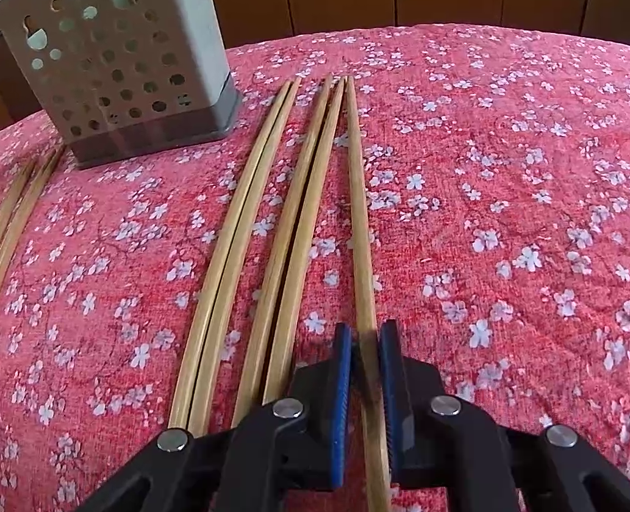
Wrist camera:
Q: Given 400mm, is the spot at pixel (608, 154) nearer the camera than that?
A: yes
Q: Depth-wise, the spot at pixel (161, 127) or the spot at pixel (379, 397): which comes first? Tell me briefly.
A: The spot at pixel (379, 397) is the nearer one.
Q: Guess how far the spot at pixel (558, 352) is from the lens. Report lengths in mm. Tell me briefly.
A: I'd say 105mm.
Q: In this picture, how far from the camera is the spot at pixel (189, 175) (mm)? Tell me briefly.
A: About 192mm from the camera.
Q: In the actual world, the spot at pixel (379, 397) is how far from the spot at pixel (513, 247) (mm)? Tell me briefly.
A: I get 79mm.
